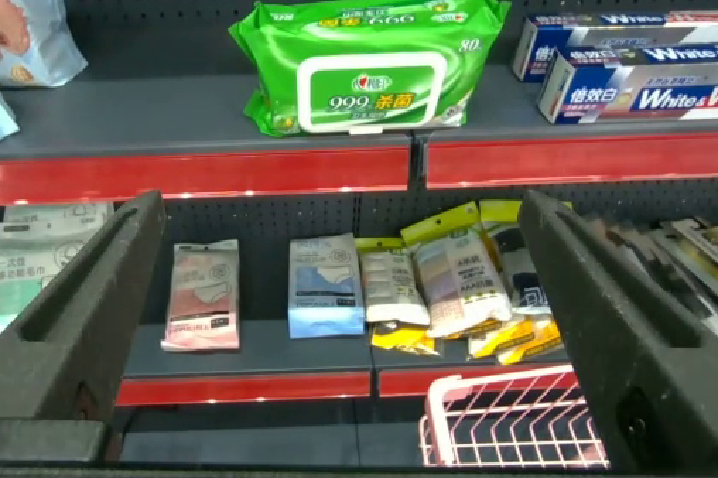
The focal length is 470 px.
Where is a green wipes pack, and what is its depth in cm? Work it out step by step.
Position in the image: (369, 62)
Opposite edges: (259, 72), (486, 55)
Span in the image = √((486 - 259)² + (72 - 55)²) = 228 px
Actual span ≈ 16.8 cm
Depth = focal length × actual span / span in the image = 470 × 16.8 / 228 = 34.6 cm
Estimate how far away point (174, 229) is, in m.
0.84
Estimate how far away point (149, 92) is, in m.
0.47
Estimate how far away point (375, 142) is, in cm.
38.7
